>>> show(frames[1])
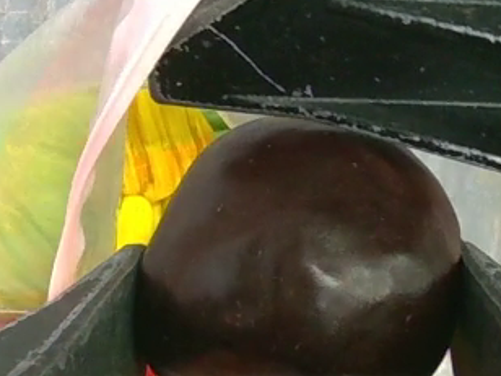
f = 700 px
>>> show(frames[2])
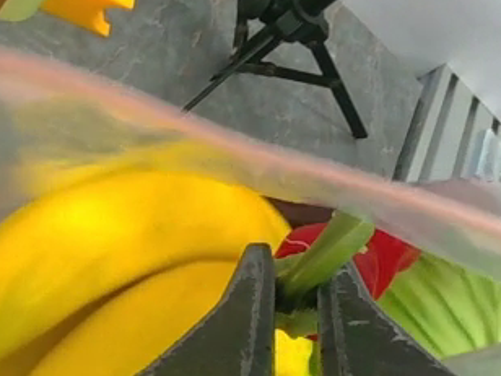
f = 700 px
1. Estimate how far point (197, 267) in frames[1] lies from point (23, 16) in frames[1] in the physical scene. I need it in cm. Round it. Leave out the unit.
38
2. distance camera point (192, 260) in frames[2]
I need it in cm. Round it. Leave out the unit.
17
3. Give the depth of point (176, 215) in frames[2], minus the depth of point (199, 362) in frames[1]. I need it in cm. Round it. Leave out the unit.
4
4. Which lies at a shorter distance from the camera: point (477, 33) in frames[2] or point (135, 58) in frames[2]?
point (135, 58) in frames[2]
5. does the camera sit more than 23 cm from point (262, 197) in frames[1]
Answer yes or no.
no
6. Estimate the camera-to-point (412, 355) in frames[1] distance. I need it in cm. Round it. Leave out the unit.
12
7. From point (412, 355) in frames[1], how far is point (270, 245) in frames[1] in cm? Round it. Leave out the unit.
3
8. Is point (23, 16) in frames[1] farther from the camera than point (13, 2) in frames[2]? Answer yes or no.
yes
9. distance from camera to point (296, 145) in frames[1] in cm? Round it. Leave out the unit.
13
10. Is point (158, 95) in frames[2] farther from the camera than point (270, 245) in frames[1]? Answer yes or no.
yes
